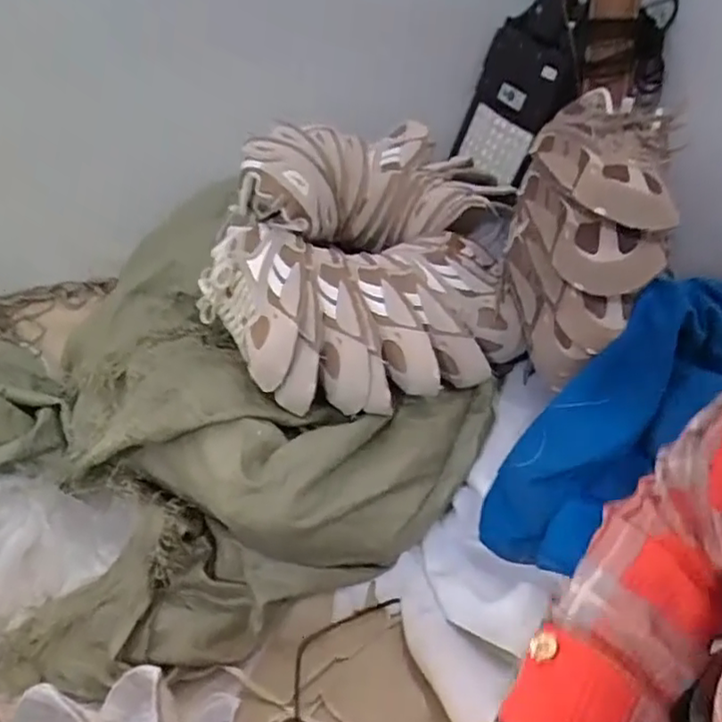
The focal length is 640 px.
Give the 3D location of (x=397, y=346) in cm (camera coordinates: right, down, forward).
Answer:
(4.5, -1.8, 76.9)

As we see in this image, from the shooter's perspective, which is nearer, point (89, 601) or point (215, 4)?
point (215, 4)

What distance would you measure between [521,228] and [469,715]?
0.574 m

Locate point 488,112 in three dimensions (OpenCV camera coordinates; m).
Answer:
(0.265, -0.517, 1.329)

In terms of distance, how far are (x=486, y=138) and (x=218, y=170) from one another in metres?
0.598

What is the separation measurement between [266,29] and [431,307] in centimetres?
36.1

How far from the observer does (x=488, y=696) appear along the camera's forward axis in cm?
70.9

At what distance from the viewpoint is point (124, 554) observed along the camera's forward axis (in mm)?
775

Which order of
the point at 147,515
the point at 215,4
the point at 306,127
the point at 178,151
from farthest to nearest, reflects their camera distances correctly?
the point at 178,151
the point at 306,127
the point at 147,515
the point at 215,4

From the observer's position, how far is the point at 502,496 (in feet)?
2.509

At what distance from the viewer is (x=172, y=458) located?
2.528ft

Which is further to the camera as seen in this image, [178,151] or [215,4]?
[178,151]

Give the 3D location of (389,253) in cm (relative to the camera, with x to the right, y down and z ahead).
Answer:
(3.9, -14.3, 85.2)

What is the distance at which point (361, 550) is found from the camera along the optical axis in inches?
29.24

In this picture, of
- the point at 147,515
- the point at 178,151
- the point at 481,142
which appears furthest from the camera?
the point at 481,142

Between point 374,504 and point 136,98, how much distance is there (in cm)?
78.6

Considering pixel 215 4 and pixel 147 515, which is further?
pixel 147 515

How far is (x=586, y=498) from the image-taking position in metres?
0.723

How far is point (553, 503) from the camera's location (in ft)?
2.402

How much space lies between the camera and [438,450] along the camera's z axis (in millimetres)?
772

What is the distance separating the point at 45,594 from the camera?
2.671 ft

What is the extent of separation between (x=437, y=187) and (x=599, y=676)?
79.1cm

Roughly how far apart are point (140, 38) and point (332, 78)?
0.362 metres
